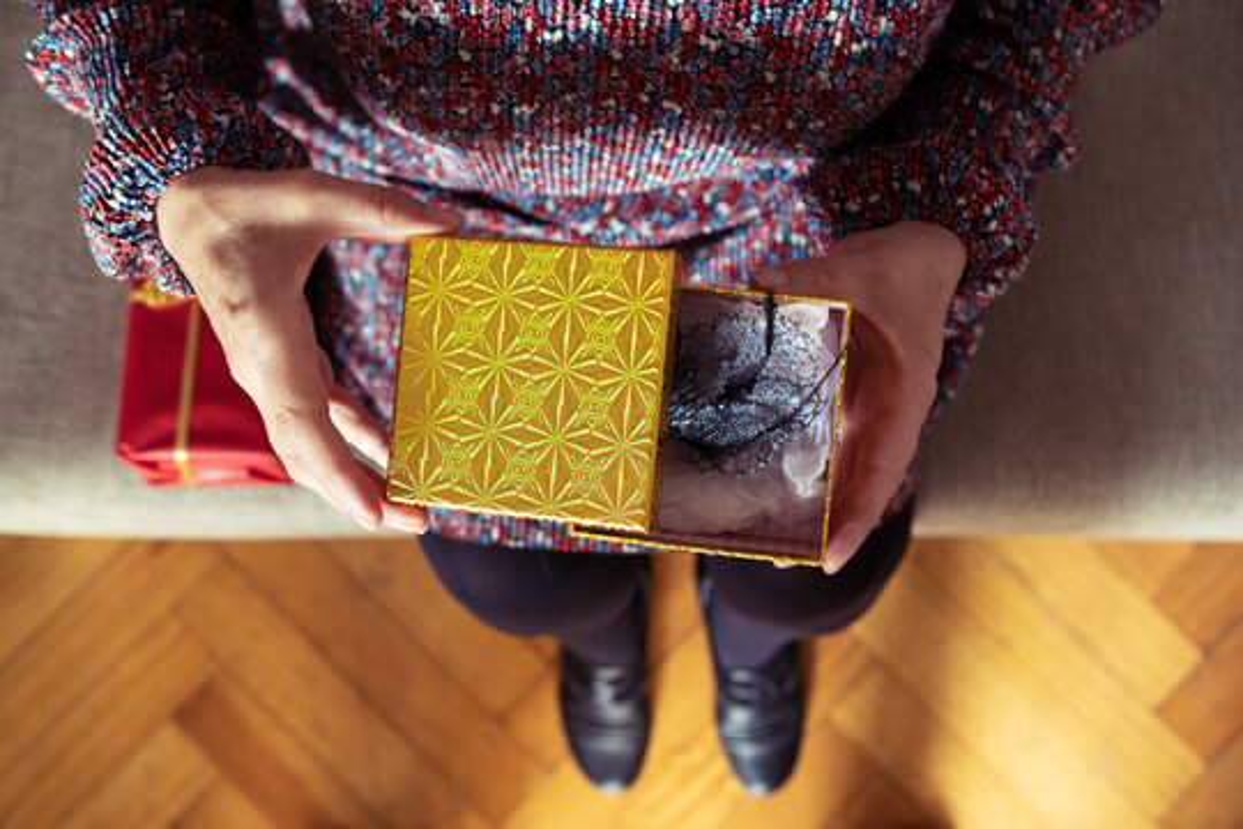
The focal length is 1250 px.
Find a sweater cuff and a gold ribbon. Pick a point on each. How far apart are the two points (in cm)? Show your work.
Sweater cuff: at (938, 201), depth ≈ 57.5 cm
Gold ribbon: at (187, 394), depth ≈ 68.7 cm
Gap across the image ≈ 39.5 cm
Depth gap = 68.7 - 57.5 = 11.2 cm
Straight-line distance = √(gap across the image² + depth gap²) = √(39.5² + 11.2²) = 41.1 cm
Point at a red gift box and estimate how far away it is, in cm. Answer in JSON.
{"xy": [187, 401], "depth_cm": 68.6}
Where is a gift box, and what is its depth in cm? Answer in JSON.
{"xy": [581, 390], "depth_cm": 48.9}
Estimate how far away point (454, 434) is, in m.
0.49
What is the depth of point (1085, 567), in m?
0.94
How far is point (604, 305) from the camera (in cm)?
49.1
